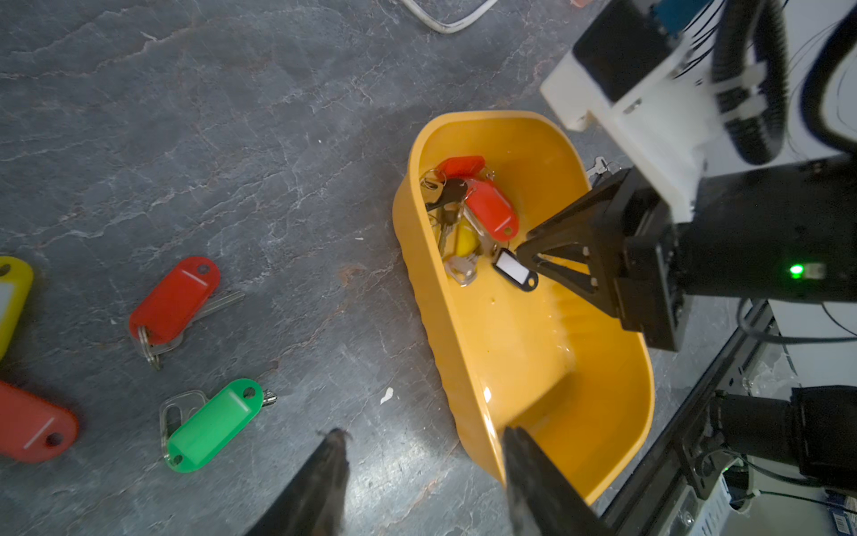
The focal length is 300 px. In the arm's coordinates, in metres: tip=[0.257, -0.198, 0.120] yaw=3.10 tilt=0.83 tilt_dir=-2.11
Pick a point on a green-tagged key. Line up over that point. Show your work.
Green-tagged key: at (230, 410)
Spot straight below the gripper: (343, 394)
Gap right in the image ≈ -0.062 m
Gap up in the image ≈ -0.004 m
Image right, in the arm's axes = (cos(yaw), sin(yaw)) = (cos(3.10), sin(3.10)) = (-0.999, 0.042)
Image up, in the arm's axes = (-sin(yaw), cos(yaw)) = (-0.042, -0.999)
Move = gap right × image right + gap up × image up = -0.062 × (-0.999, 0.042) + (-0.004) × (-0.042, -0.999) = (0.062, 0.001) m
Target = tip + move = (0.257, -0.198) + (0.062, 0.001) = (0.319, -0.197) m
Distance to move = √(0.062² + 0.001²) = 0.062 m
Already lined up (within 0.02 m)? 0.062 ≥ 0.02, so no
